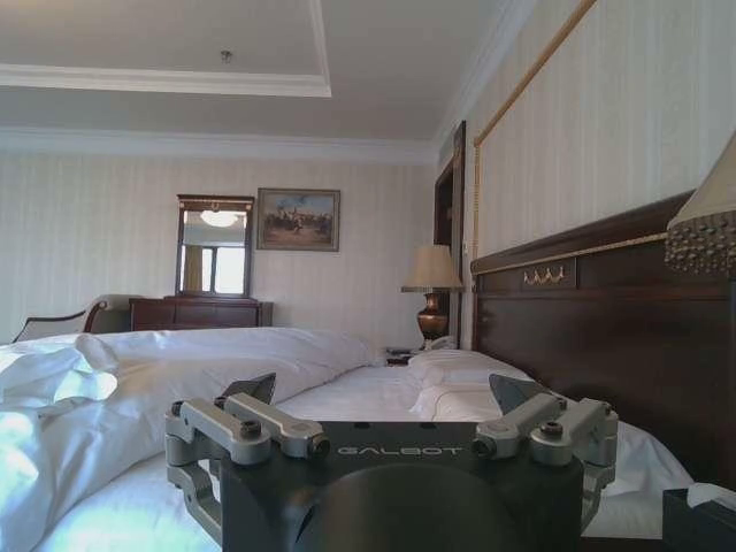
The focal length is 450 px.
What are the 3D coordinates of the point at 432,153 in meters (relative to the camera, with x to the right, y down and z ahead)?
(0.679, -1.224, 4.381)

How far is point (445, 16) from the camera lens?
7.959ft

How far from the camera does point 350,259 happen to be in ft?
14.208

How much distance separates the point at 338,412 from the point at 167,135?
12.599ft

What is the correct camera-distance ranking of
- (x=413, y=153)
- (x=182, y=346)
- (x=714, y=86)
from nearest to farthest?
(x=714, y=86), (x=182, y=346), (x=413, y=153)

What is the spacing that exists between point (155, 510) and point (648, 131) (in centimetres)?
138.1

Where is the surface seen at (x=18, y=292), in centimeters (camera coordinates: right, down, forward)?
(-327.2, 12.7, 424.6)

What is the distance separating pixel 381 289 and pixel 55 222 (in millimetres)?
3185

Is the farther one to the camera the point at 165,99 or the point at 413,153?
the point at 413,153

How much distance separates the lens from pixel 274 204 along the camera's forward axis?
4.331m

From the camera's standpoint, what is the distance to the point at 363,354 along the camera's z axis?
221.2 cm

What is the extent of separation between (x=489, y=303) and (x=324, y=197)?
241.6 cm

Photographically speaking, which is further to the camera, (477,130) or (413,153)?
(413,153)

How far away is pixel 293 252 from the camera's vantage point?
4.322 meters

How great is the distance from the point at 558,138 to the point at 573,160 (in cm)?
17.0

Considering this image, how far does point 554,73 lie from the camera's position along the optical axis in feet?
5.653

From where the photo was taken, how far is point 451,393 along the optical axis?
4.221 ft

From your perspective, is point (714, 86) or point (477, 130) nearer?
point (714, 86)

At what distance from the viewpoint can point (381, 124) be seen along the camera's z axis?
3.965m

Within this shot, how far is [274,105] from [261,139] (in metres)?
0.781

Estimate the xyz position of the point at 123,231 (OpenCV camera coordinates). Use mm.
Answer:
(-2294, -456, 4295)

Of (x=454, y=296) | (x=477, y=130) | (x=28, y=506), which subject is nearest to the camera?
(x=28, y=506)

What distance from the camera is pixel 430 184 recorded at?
437.1cm
